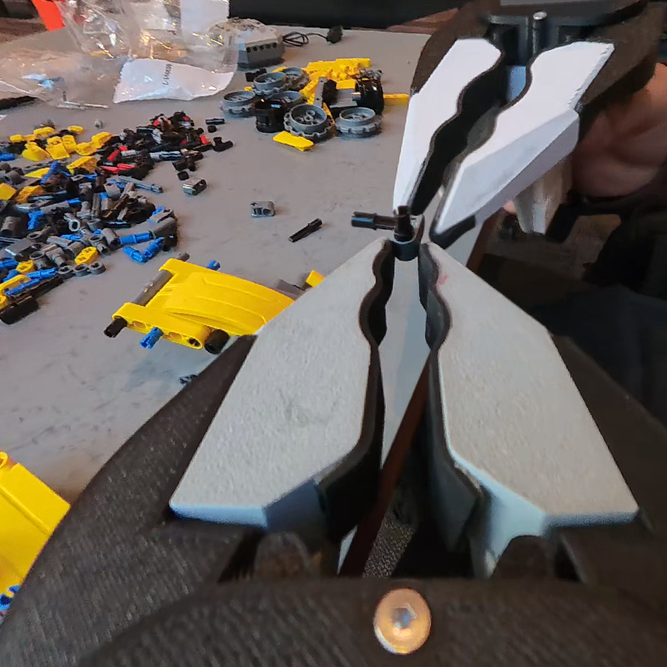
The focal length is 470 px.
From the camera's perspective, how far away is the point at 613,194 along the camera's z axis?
24.7cm

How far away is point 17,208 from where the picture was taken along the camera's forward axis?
1.137ft

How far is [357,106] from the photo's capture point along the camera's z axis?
0.406 m

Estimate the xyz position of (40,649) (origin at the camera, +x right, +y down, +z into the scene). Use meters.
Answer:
(-0.030, 0.033, 0.060)

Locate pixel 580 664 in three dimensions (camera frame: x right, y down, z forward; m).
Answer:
(0.025, 0.032, 0.047)

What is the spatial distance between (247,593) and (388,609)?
0.051 feet

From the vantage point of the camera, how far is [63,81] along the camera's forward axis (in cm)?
46.7

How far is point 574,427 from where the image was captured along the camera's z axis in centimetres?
7.2

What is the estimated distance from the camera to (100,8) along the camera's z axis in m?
0.521

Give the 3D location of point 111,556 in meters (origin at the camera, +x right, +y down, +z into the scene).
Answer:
(-0.026, 0.027, 0.067)

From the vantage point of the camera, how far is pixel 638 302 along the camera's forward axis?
0.323 meters

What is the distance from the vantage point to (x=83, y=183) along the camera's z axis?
368 mm

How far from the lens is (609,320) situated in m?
0.316
